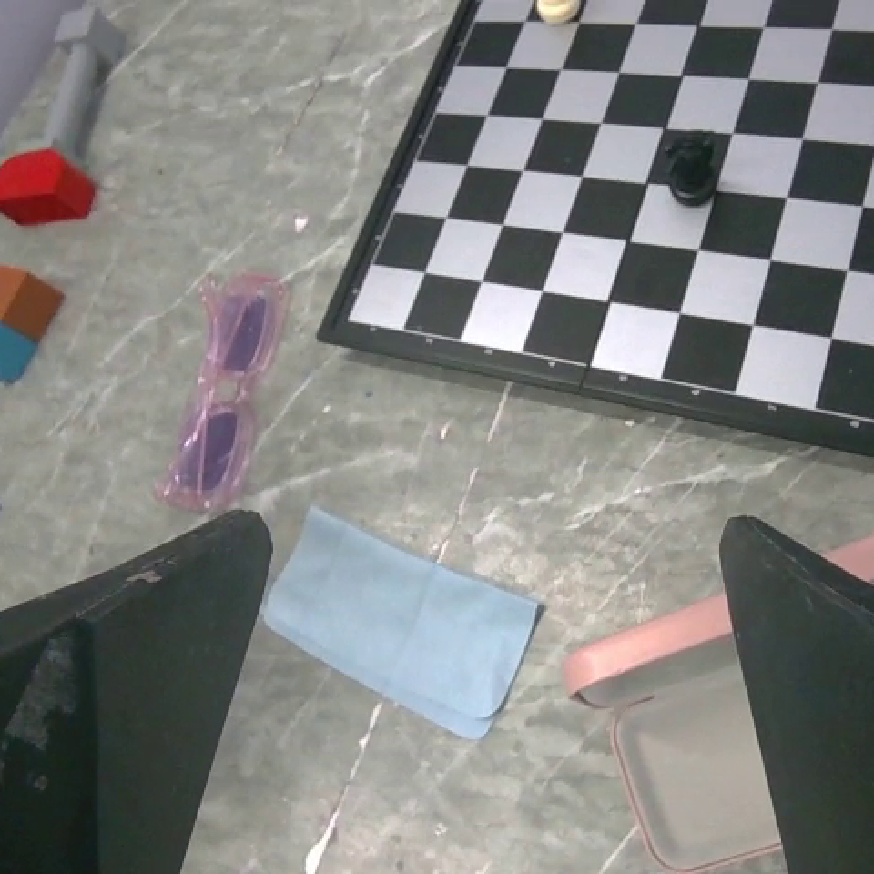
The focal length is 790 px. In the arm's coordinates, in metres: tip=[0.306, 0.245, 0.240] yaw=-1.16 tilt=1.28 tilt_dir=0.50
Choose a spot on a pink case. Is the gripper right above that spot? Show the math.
Pink case: at (656, 672)
Where the gripper would land: (632, 639)
Error right in the image ≈ 0.005 m
Error up in the image ≈ -0.010 m
Image right, in the arm's axes = (cos(yaw), sin(yaw)) = (cos(-1.16), sin(-1.16)) = (0.399, -0.917)
Image up, in the arm's axes = (-sin(yaw), cos(yaw)) = (0.917, 0.399)
Move = error right × image right + error up × image up = 0.005 × (0.399, -0.917) + (-0.010) × (0.917, 0.399) = (-0.007, -0.009) m
Target = tip + move = (0.306, 0.245) + (-0.007, -0.009) = (0.299, 0.236) m
Length of the move = √((-0.007)² + (-0.009)²) = 0.011 m
Lined up (within 0.02 m)? 0.011 < 0.02, so yes
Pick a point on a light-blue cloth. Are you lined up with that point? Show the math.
Light-blue cloth: at (410, 627)
Where the gripper would land: (632, 639)
Error right in the image ≈ -0.123 m
Error up in the image ≈ 0.021 m
Image right, in the arm's axes = (cos(yaw), sin(yaw)) = (cos(-1.16), sin(-1.16)) = (0.399, -0.917)
Image up, in the arm's axes = (-sin(yaw), cos(yaw)) = (0.917, 0.399)
Move = error right × image right + error up × image up = -0.123 × (0.399, -0.917) + 0.021 × (0.917, 0.399) = (-0.030, 0.121) m
Target = tip + move = (0.306, 0.245) + (-0.030, 0.121) = (0.276, 0.366) m
Length of the move = √((-0.030)² + 0.121²) = 0.125 m
Lined up (within 0.02 m)? 0.125 ≥ 0.02, so no
